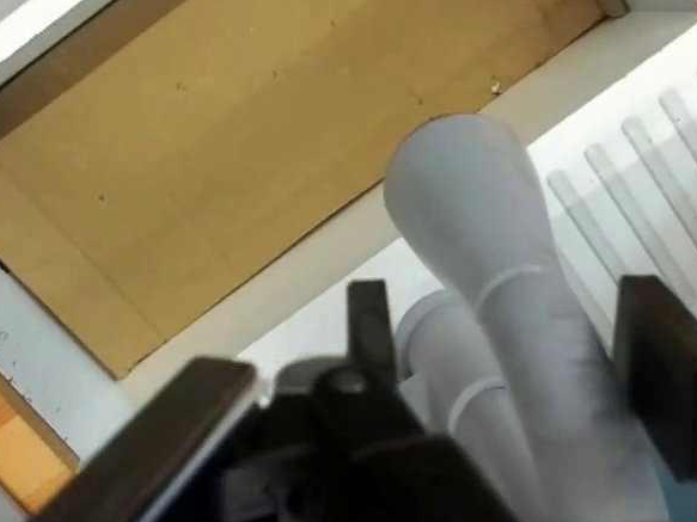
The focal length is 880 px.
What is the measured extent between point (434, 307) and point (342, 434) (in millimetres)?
252

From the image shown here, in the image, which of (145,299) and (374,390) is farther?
(145,299)

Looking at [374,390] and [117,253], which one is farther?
[117,253]

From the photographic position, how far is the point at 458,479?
99mm

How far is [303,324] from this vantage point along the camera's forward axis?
37.2 centimetres

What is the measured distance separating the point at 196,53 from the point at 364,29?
8.2cm

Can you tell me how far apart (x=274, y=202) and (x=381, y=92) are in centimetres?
7.9

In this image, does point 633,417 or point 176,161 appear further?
point 176,161

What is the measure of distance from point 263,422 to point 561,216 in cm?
26.5

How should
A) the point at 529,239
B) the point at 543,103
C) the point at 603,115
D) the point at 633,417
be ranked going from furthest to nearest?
the point at 543,103, the point at 603,115, the point at 529,239, the point at 633,417

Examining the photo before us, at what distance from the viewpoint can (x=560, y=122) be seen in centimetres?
35.3

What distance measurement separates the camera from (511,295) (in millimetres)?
169

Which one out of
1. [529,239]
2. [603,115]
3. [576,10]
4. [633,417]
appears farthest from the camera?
[576,10]

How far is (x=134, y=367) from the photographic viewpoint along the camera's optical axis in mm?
467

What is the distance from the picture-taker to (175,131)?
1.425ft

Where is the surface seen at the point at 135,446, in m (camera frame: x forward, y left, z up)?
(0.104, 0.025, -0.022)

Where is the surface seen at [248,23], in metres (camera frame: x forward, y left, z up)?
(0.423, 0.049, 0.115)

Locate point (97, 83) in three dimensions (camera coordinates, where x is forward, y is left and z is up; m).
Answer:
(0.423, 0.121, 0.086)

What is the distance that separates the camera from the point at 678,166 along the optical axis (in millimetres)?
359

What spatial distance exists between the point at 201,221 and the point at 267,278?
45 mm

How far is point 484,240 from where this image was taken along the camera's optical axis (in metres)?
0.18

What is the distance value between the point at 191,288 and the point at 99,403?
73mm

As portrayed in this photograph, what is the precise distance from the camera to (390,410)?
12.1cm
